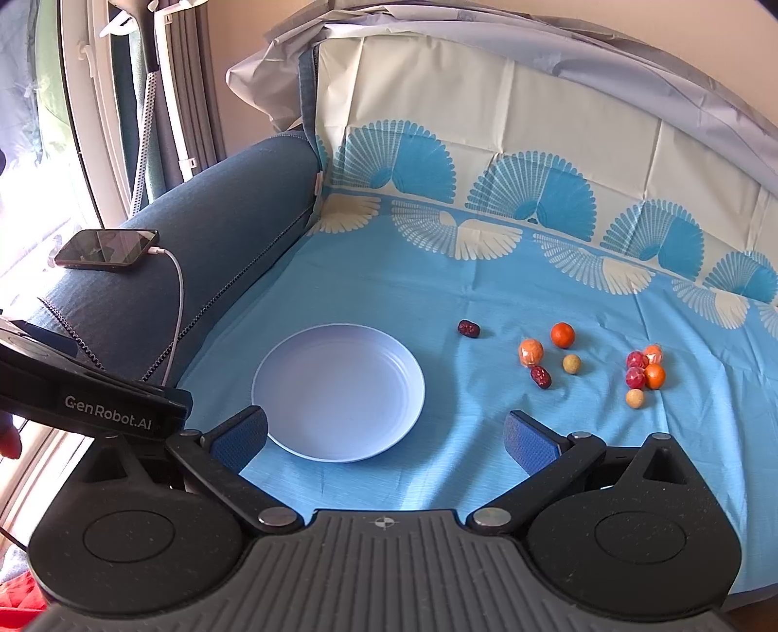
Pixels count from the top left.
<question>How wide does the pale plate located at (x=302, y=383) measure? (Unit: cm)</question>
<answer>Just about 19.6 centimetres.</answer>
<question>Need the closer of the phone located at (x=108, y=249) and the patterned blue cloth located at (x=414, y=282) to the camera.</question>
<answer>The phone is closer to the camera.</answer>
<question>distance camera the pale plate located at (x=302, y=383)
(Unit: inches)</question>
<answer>About 16.6 inches.</answer>
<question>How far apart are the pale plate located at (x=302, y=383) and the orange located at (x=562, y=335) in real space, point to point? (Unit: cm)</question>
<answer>It comes to 35.4 centimetres.</answer>
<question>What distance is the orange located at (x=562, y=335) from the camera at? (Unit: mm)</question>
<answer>Roughly 468 millimetres.</answer>
